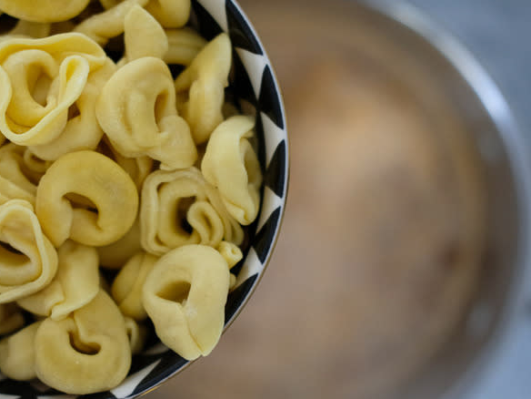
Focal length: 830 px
Input: What gripper opening do I need for the pasta ring at pixel 188,299 (cm)?
Output: 2.1
